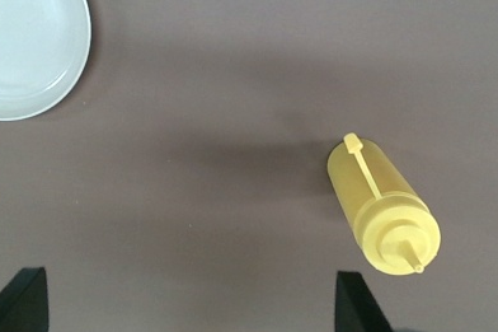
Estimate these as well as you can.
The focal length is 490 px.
The yellow bottle @ column 395, row 229 has a width of 0.062 metres.
The picture puts the yellow bottle @ column 395, row 229 at a depth of 0.377 metres.
